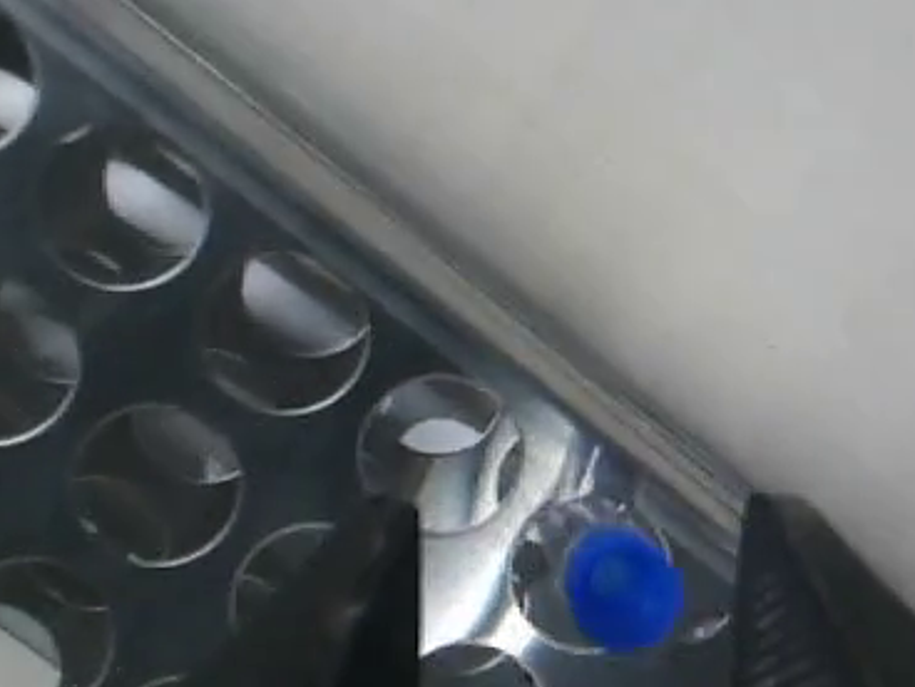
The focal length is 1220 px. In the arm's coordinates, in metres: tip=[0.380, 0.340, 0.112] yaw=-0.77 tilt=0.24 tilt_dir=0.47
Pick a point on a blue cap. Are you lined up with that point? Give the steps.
Blue cap: at (620, 581)
Going straight down, the gripper lands at: (573, 532)
Offset right in the image ~ 0.005 m
Offset up in the image ~ -0.004 m
Image right, in the arm's axes = (cos(yaw), sin(yaw)) = (cos(-0.77), sin(-0.77)) = (0.718, -0.696)
Image up, in the arm's axes = (-sin(yaw), cos(yaw)) = (0.696, 0.718)
Move = offset right * image right + offset up * image up = 0.005 * (0.718, -0.696) + (-0.004) * (0.696, 0.718) = (0.001, -0.006) m
Goal = tip + move = (0.380, 0.340) + (0.001, -0.006) = (0.381, 0.334) m
Length of the move = sqrt(0.001**2 + (-0.006)**2) = 0.006 m
Lined up (within 0.02 m)? 0.006 < 0.02, so yes
